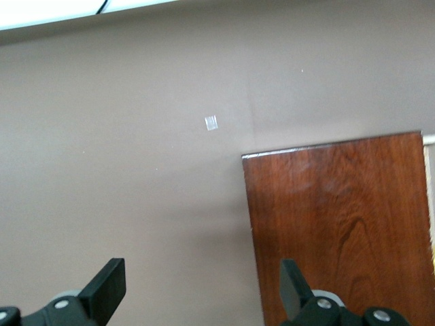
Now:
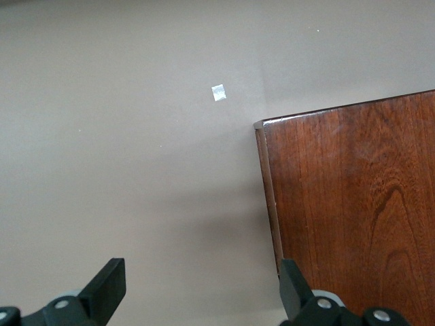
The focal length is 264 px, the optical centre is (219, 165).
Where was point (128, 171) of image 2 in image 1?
[125, 190]
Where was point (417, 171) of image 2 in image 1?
[378, 205]
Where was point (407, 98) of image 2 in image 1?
[368, 141]
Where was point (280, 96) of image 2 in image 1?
[267, 127]
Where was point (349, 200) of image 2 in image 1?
[317, 229]
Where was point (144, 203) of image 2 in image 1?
[139, 221]
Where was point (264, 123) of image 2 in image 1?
[243, 157]
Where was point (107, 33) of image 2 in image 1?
[114, 66]
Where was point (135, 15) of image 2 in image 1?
[139, 51]
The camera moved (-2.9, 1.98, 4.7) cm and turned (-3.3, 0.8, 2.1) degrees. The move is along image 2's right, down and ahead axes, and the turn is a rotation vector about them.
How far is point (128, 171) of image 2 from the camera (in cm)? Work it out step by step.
Same point in image 1: (125, 190)
Lens distortion: small
Without the rotation = (125, 190) rotated by (3.3, -0.8, -2.1) degrees = (122, 178)
Shift in y = 178 - 171 = 7 px, too small to triangulate
Depth ≈ 57.2 cm
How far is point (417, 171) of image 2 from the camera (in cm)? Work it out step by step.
Same point in image 1: (378, 205)
Lens distortion: small
Without the rotation = (378, 205) rotated by (3.3, -0.8, -2.1) degrees = (373, 184)
Shift in x = 373 - 417 = -44 px
Pixels from centre = 373 - 219 = 154 px
Depth = (focal length · move right - pixels from centre · move ahead) / shift = (264 · (-2.9) - 154 · 4.7) / (-44) = (-765.6 - 723.8) / (-44) = -1489.4 / (-44) = 33.9 cm
